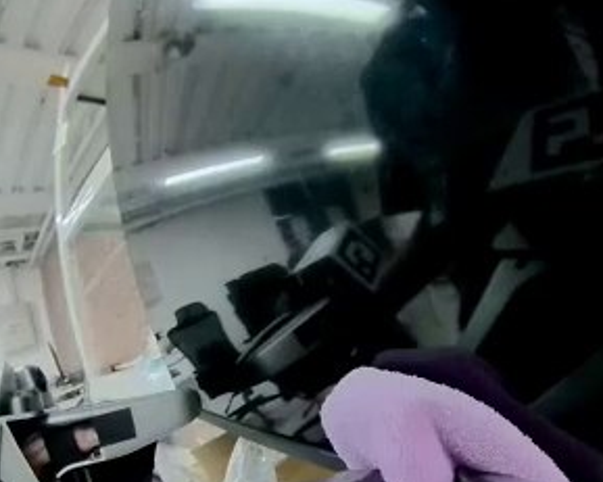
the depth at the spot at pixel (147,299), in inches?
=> 15.2 inches
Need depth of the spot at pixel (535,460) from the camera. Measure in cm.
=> 6.5 centimeters
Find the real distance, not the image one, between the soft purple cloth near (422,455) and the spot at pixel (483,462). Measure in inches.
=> 0.8 inches
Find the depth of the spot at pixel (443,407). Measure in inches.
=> 3.3 inches
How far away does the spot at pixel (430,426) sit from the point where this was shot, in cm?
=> 8.3 centimeters
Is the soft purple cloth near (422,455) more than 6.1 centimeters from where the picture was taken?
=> yes
